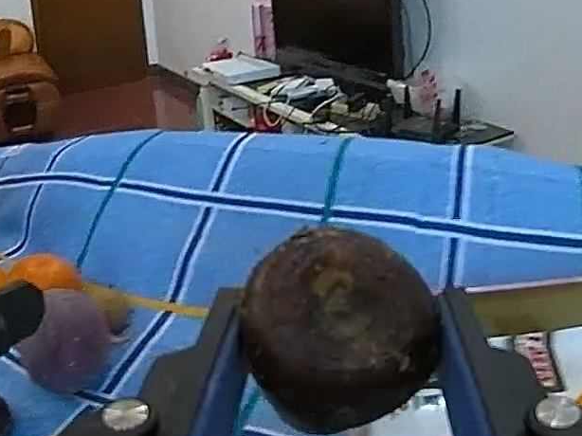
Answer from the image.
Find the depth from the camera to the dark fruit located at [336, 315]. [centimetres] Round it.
That's 11 centimetres.
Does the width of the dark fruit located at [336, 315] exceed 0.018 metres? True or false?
True.
